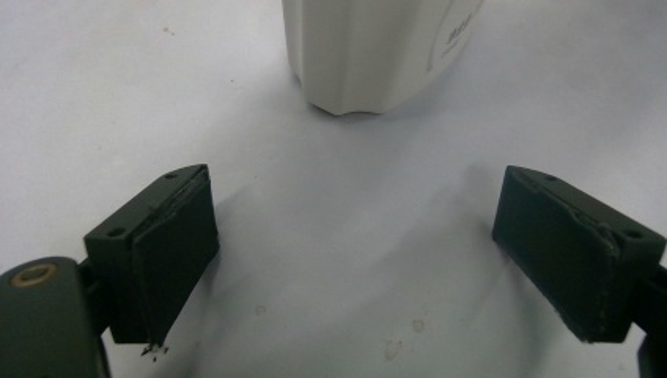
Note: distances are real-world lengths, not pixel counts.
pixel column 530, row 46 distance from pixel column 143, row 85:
5.9 inches
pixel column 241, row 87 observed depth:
4.9 inches
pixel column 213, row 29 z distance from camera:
5.3 inches
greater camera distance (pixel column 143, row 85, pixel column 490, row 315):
Pixel column 143, row 85
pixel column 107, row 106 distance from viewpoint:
4.7 inches
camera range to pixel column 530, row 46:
5.3 inches
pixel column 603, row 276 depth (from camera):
2.3 inches
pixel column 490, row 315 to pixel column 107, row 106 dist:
5.6 inches
